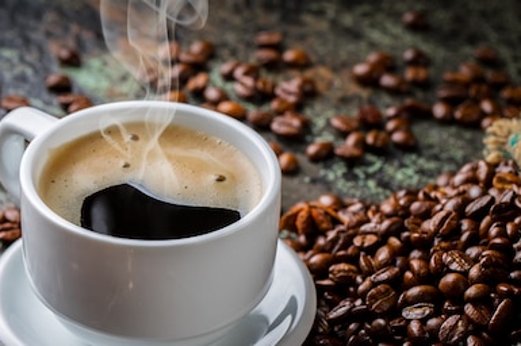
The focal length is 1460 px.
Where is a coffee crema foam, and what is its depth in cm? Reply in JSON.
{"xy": [149, 168], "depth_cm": 59.2}
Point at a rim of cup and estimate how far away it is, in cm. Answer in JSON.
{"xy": [179, 108], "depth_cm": 60.2}
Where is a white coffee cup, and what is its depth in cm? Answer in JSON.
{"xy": [138, 269], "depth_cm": 53.5}
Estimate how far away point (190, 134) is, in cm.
60.4
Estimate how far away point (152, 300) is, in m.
0.54
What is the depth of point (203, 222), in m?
0.56
